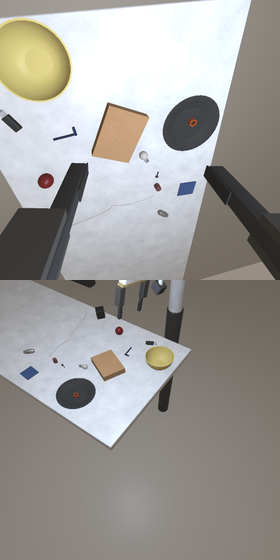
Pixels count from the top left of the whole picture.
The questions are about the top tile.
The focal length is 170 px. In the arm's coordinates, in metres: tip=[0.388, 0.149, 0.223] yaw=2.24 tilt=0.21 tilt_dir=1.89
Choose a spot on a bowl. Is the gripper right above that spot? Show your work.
Bowl: at (29, 59)
Spot straight below the gripper: (102, 85)
Gap right in the picture ≈ -0.137 m
Gap up in the picture ≈ 0.052 m
Picture right, in the arm's axes = (cos(yaw), sin(yaw)) = (cos(2.24), sin(2.24)) = (-0.620, 0.784)
Picture up, in the arm's axes = (-sin(yaw), cos(yaw)) = (-0.784, -0.620)
Move = gap right × picture right + gap up × picture up = -0.137 × (-0.620, 0.784) + 0.052 × (-0.784, -0.620) = (0.044, -0.140) m
Target = tip + move = (0.388, 0.149) + (0.044, -0.140) = (0.432, 0.009) m
Distance to move = √(0.044² + (-0.140)²) = 0.147 m
Lined up (within 0.02 m)? 0.147 ≥ 0.02, so no
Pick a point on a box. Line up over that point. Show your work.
Box: at (119, 133)
Spot straight below the gripper: (102, 85)
Gap right in the picture ≈ 0.035 m
Gap up in the picture ≈ -0.107 m
Picture right, in the arm's axes = (cos(yaw), sin(yaw)) = (cos(2.24), sin(2.24)) = (-0.620, 0.784)
Picture up, in the arm's axes = (-sin(yaw), cos(yaw)) = (-0.784, -0.620)
Move = gap right × picture right + gap up × picture up = 0.035 × (-0.620, 0.784) + (-0.107) × (-0.784, -0.620) = (0.062, 0.094) m
Target = tip + move = (0.388, 0.149) + (0.062, 0.094) = (0.450, 0.243) m
Distance to move = √(0.062² + 0.094²) = 0.113 m
Lined up already (within 0.02 m)? 0.113 ≥ 0.02, so no
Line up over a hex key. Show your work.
Hex key: at (67, 136)
Spot straight below the gripper: (102, 85)
Gap right in the picture ≈ -0.090 m
Gap up in the picture ≈ -0.116 m
Picture right, in the arm's axes = (cos(yaw), sin(yaw)) = (cos(2.24), sin(2.24)) = (-0.620, 0.784)
Picture up, in the arm's axes = (-sin(yaw), cos(yaw)) = (-0.784, -0.620)
Move = gap right × picture right + gap up × picture up = -0.090 × (-0.620, 0.784) + (-0.116) × (-0.784, -0.620) = (0.147, 0.001) m
Target = tip + move = (0.388, 0.149) + (0.147, 0.001) = (0.535, 0.150) m
Distance to move = √(0.147² + 0.001²) = 0.147 m
Lined up already (within 0.02 m)? 0.147 ≥ 0.02, so no
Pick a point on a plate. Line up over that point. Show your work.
Plate: at (184, 132)
Spot straight below the gripper: (102, 85)
Gap right in the picture ≈ 0.229 m
Gap up in the picture ≈ -0.130 m
Picture right, in the arm's axes = (cos(yaw), sin(yaw)) = (cos(2.24), sin(2.24)) = (-0.620, 0.784)
Picture up, in the arm's axes = (-sin(yaw), cos(yaw)) = (-0.784, -0.620)
Move = gap right × picture right + gap up × picture up = 0.229 × (-0.620, 0.784) + (-0.130) × (-0.784, -0.620) = (-0.040, 0.260) m
Target = tip + move = (0.388, 0.149) + (-0.040, 0.260) = (0.348, 0.409) m
Distance to move = √((-0.040)² + 0.260²) = 0.263 m
Lined up already (within 0.02 m)? 0.263 ≥ 0.02, so no
